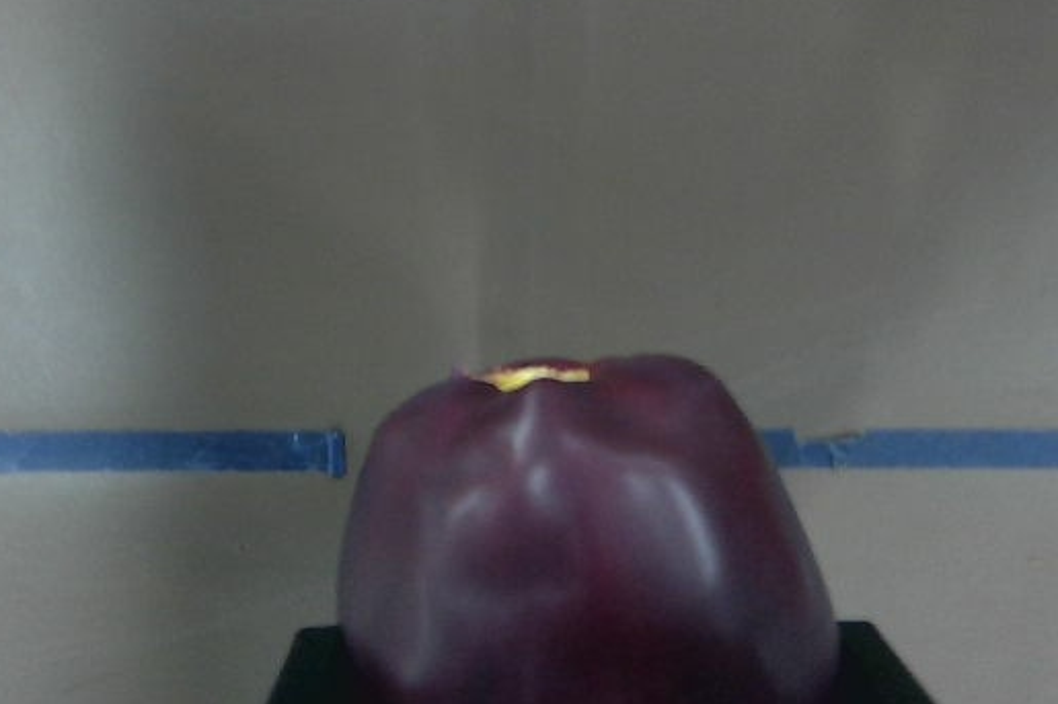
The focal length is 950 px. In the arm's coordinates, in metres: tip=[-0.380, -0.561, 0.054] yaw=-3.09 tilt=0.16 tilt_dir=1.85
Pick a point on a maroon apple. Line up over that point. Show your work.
Maroon apple: at (586, 606)
Going straight down, the gripper lands at: (580, 659)
Gap right in the image ≈ -0.003 m
Gap up in the image ≈ 0.026 m
Image right, in the arm's axes = (cos(yaw), sin(yaw)) = (cos(-3.09), sin(-3.09)) = (-0.999, -0.052)
Image up, in the arm's axes = (-sin(yaw), cos(yaw)) = (0.052, -0.999)
Move = gap right × image right + gap up × image up = -0.003 × (-0.999, -0.052) + 0.026 × (0.052, -0.999) = (0.004, -0.026) m
New position = tip + move = (-0.380, -0.561) + (0.004, -0.026) = (-0.376, -0.587) m
Length of the move = √(0.004² + (-0.026)²) = 0.026 m
Lined up already (within 0.02 m)? 0.026 ≥ 0.02, so no
